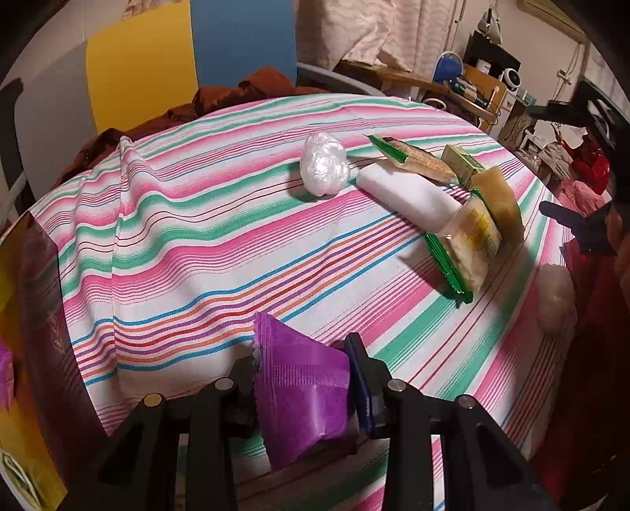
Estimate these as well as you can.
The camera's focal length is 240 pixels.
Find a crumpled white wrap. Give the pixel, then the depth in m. (324, 163), 0.181 metres
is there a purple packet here Yes.
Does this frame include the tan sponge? Yes.
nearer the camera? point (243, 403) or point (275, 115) point (243, 403)
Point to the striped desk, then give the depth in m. (189, 252), 0.142 metres
